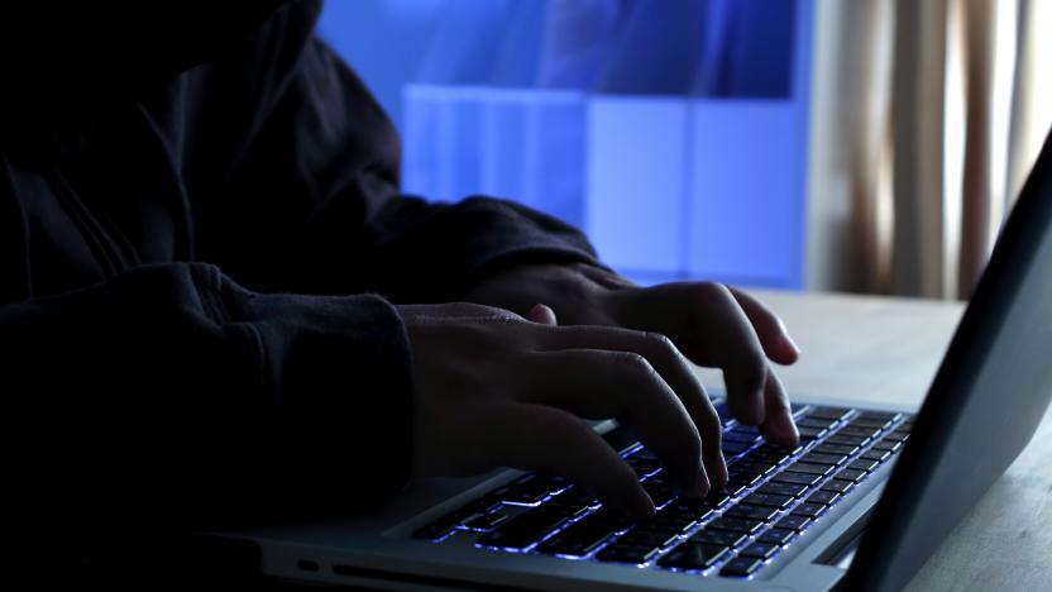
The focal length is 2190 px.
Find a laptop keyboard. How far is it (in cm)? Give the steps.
Position in the image: (685, 521)
Edges: (416, 536), (898, 449)
Size in pixels = sqrt((898 - 416)^2 + (536 - 449)^2) = 490 px
Physical size: about 17.0 cm
Depth = focal length * physical size / size in pixels = 2190 * 17.0 / 490 = 76.0 cm
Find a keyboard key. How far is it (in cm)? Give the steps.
Position in the image: (525, 529)
Edges: (481, 544), (565, 514)
Size in pixels = sqrt((565 - 481)^2 + (544 - 514)^2) = 89 px
Physical size: about 3.0 cm
Depth = focal length * physical size / size in pixels = 2190 * 3.0 / 89 = 73.8 cm
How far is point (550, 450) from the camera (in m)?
0.751
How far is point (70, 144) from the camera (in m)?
1.010
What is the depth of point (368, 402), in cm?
75.3
